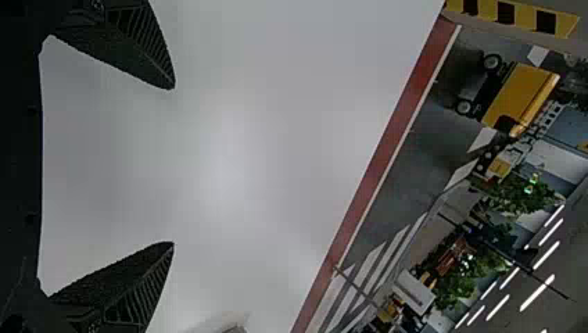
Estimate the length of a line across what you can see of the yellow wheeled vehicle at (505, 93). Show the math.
Real size ≈ 68.7 cm
Endpoints: (491, 126), (519, 64)
Apparent size = sqrt((519 - 491)^2 + (126 - 64)^2) = 68 px
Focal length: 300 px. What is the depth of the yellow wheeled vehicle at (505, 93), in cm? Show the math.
Depth = focal length * real size / apparent size = 300 * 68.7 / 68 = 303.1 cm
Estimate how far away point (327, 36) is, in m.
0.288
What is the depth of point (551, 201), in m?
7.579
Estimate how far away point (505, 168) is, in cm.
708.7
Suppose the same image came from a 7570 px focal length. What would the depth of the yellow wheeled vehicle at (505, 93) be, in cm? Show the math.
Depth = focal length * real size / apparent size = 7570 * 68.7 / 68 = 7647.9 cm
